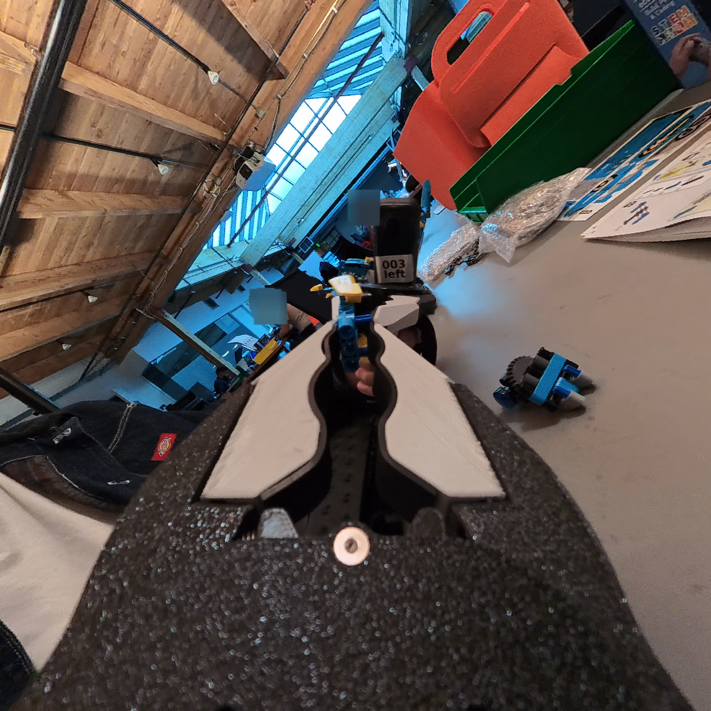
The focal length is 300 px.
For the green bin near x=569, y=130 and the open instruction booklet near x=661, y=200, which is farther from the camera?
green bin

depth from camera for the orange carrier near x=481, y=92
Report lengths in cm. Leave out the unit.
58.0

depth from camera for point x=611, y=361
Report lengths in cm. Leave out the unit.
19.0

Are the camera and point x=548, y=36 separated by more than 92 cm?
no

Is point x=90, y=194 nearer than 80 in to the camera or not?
no

